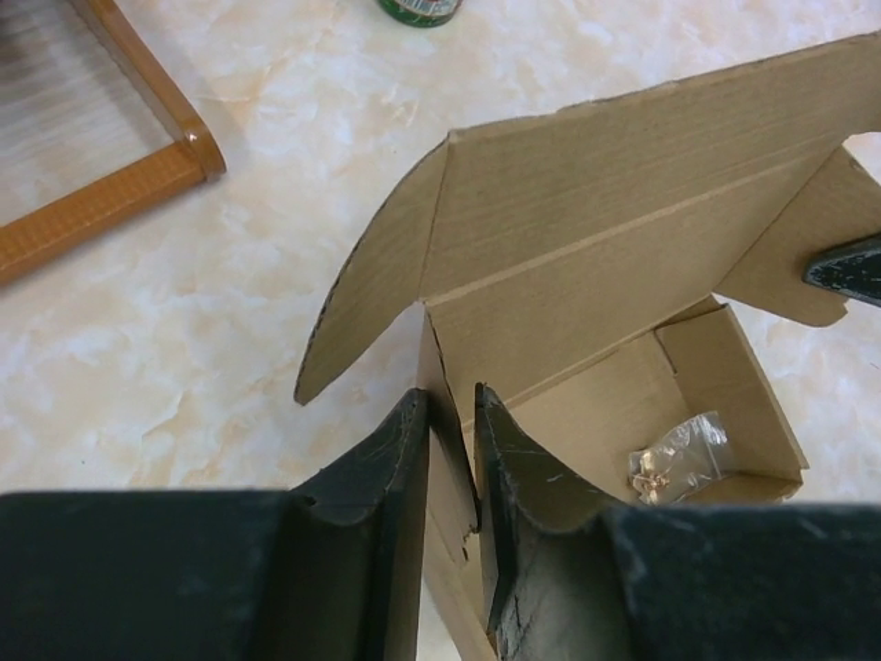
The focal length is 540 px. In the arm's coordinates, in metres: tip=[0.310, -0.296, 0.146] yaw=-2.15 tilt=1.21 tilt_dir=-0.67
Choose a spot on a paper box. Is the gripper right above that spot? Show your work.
Paper box: pixel (606, 234)
Where the gripper would land: (395, 450)
Error right in the image ~ 0.043 m
Error up in the image ~ 0.049 m
Image right, in the arm's axes = (cos(yaw), sin(yaw)) = (cos(-2.15), sin(-2.15)) = (-0.547, -0.837)
Image up, in the arm's axes = (-sin(yaw), cos(yaw)) = (0.837, -0.547)
Move = error right * image right + error up * image up = 0.043 * (-0.547, -0.837) + 0.049 * (0.837, -0.547) = (0.017, -0.063) m
New position = tip + move = (0.310, -0.296) + (0.017, -0.063) = (0.327, -0.359) m
Distance to move = sqrt(0.017**2 + (-0.063)**2) = 0.065 m
Lined up (within 0.02 m)? 0.065 >= 0.02, so no
